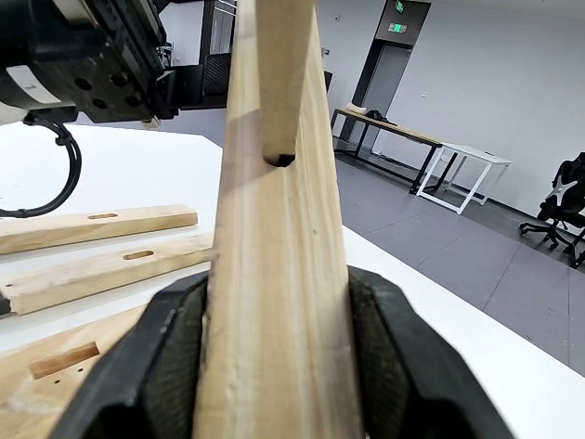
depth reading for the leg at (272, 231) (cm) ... 9.0
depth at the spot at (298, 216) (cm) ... 9.3
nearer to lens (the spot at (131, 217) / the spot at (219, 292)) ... spot at (219, 292)
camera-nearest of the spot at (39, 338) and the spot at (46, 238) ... spot at (39, 338)
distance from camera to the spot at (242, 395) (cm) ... 6.5
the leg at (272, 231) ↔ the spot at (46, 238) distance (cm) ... 30.7
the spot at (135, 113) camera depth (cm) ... 16.6
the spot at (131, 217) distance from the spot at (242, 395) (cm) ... 33.0
